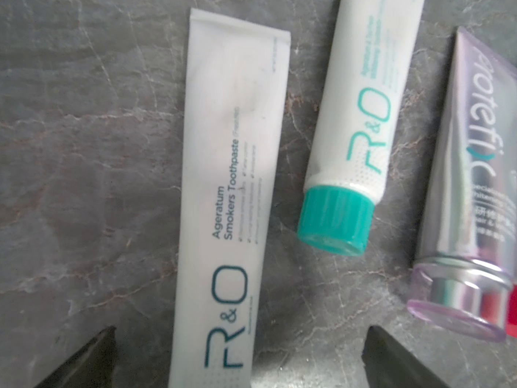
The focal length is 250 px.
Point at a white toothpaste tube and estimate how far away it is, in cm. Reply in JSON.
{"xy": [238, 52], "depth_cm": 11.0}
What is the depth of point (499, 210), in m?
0.108
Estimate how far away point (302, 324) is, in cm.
11.4
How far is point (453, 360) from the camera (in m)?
0.130
